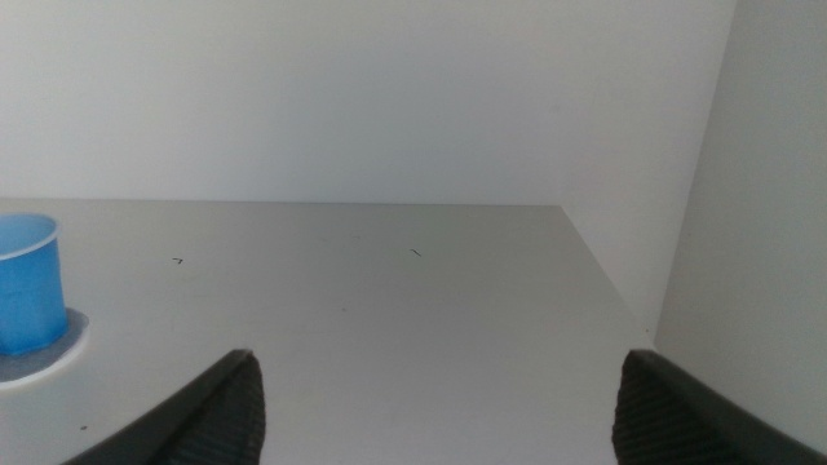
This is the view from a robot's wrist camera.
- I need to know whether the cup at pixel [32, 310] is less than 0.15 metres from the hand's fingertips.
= No.
